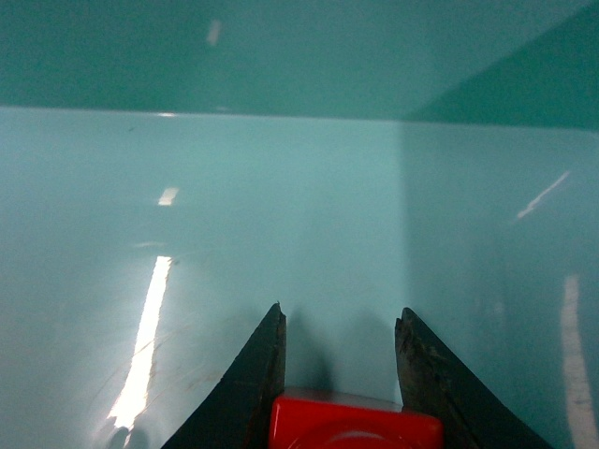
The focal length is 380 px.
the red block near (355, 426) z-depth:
7.1 cm.
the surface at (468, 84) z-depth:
11.7 cm.
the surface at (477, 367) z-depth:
10.7 cm.
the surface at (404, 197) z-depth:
12.6 cm.
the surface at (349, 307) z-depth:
11.3 cm.
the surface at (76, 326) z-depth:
11.3 cm.
